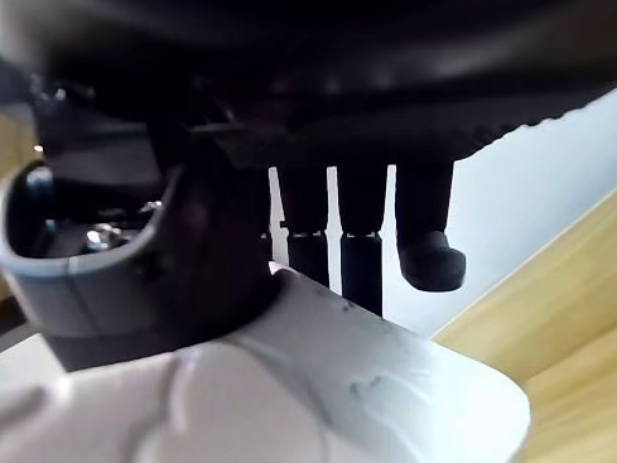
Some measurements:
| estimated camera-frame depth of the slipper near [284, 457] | 6 cm |
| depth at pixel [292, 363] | 7 cm |
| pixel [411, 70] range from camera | 5 cm |
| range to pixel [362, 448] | 6 cm |
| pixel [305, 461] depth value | 6 cm |
